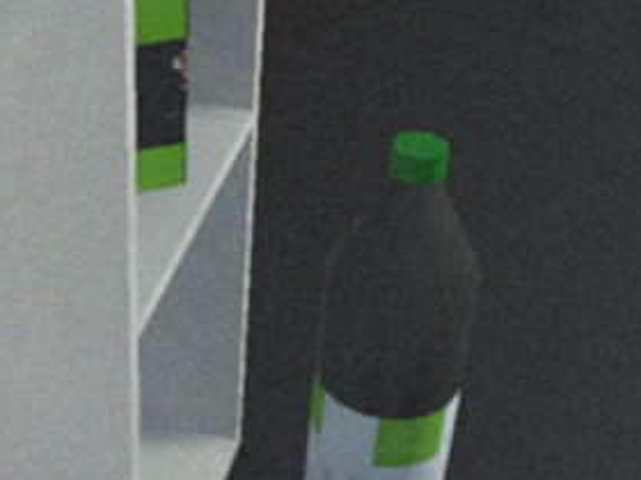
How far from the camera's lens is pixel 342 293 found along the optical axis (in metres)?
0.688

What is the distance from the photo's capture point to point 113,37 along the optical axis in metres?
0.481

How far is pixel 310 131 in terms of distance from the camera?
1.365 m

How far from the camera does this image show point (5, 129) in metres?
0.512

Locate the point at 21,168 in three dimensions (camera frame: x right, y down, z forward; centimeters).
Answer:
(-12.8, -3.1, 52.0)

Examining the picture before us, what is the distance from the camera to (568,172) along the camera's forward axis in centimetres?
132.5

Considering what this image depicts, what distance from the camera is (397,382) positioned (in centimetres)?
69.9

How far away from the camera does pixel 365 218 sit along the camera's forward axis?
2.255 ft

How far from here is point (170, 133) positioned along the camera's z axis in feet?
2.152

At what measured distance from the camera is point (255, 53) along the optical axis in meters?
0.743
